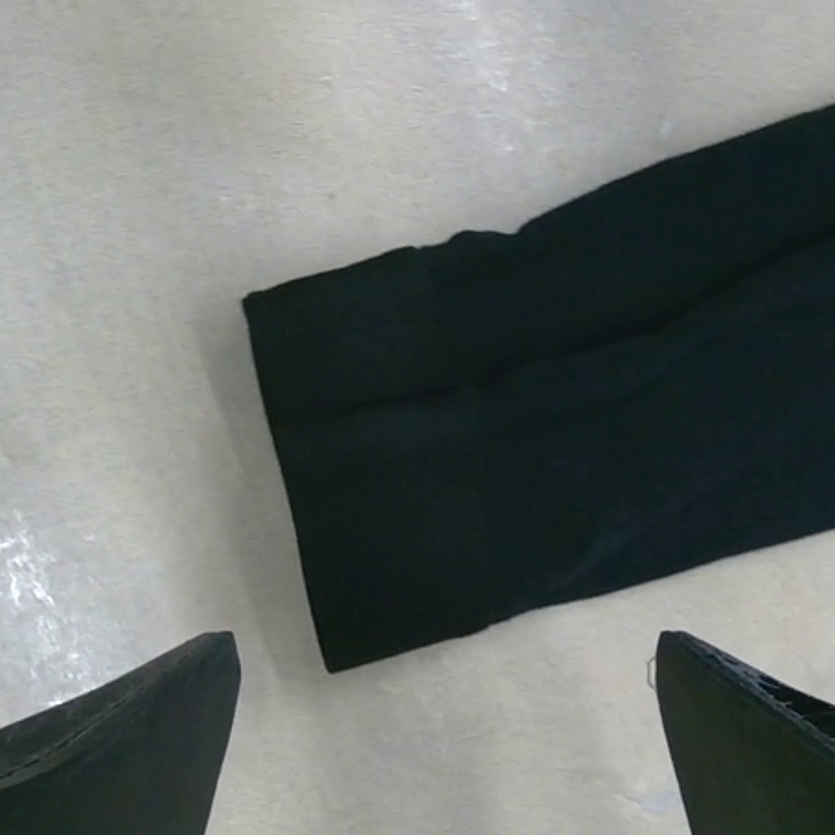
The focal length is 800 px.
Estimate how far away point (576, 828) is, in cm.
21.7
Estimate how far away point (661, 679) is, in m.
0.14
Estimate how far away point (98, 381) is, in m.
0.18
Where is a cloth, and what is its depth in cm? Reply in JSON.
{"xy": [782, 344], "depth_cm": 19.3}
